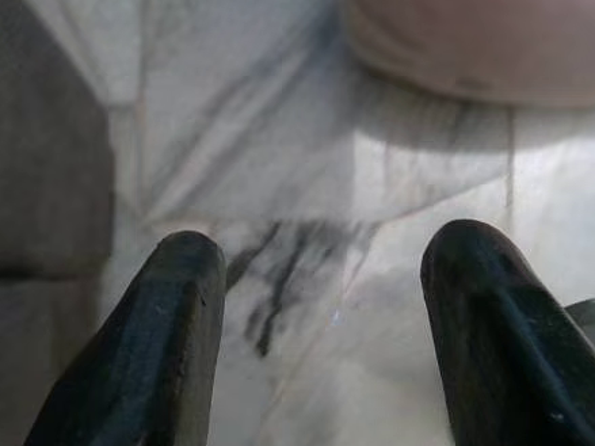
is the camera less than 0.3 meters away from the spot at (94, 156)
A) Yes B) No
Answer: B
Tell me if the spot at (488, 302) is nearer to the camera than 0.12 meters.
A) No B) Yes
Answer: B
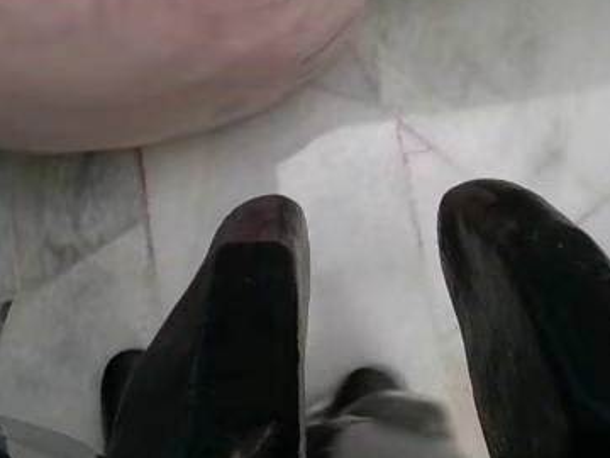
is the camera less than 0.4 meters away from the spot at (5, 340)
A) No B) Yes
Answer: A
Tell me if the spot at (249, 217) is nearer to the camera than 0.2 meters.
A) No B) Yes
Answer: B
